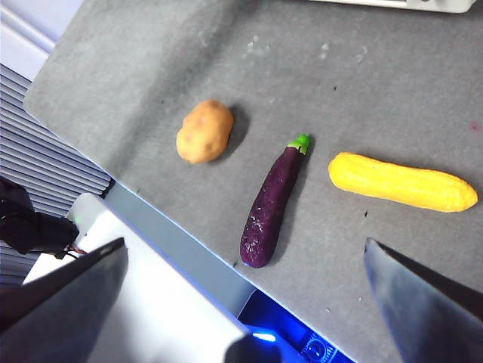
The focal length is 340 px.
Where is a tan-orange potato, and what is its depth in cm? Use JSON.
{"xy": [201, 139], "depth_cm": 44.7}
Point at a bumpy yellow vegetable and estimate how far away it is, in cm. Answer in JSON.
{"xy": [423, 188], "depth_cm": 30.5}
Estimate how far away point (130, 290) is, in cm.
47.6
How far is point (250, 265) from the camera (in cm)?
37.6
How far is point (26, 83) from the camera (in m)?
1.32
